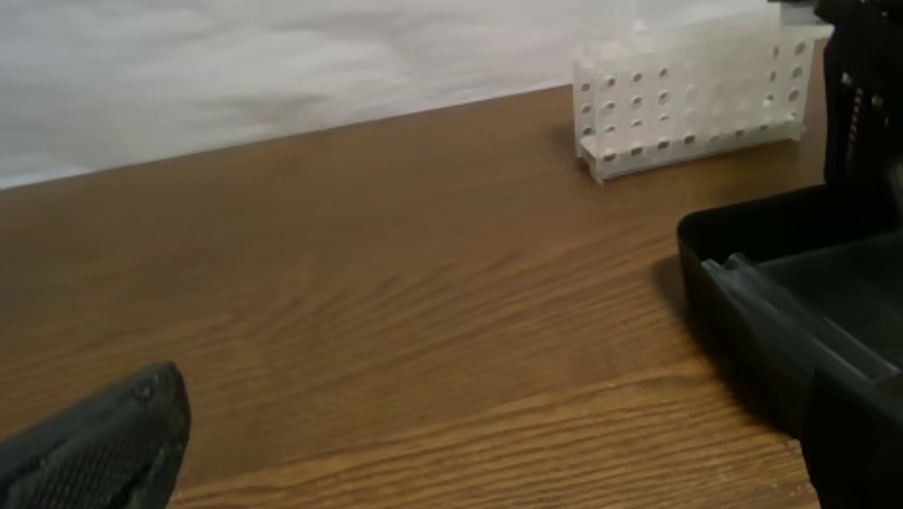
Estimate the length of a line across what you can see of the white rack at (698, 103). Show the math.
Actual size ~ 10.3 cm
Edge pixels: (688, 25), (715, 153)
Size in pixels = sqrt((715 - 688)**2 + (153 - 25)**2) = 131 px
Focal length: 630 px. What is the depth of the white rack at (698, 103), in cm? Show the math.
Depth = focal length * actual size / size in pixels = 630 * 10.3 / 131 = 49.5 cm
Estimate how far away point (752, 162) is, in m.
0.487
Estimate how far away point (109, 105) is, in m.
0.578
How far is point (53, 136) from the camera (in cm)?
58.1
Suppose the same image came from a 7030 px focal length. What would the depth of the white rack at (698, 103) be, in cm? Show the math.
Depth = focal length * actual size / size in pixels = 7030 * 10.3 / 131 = 552.7 cm
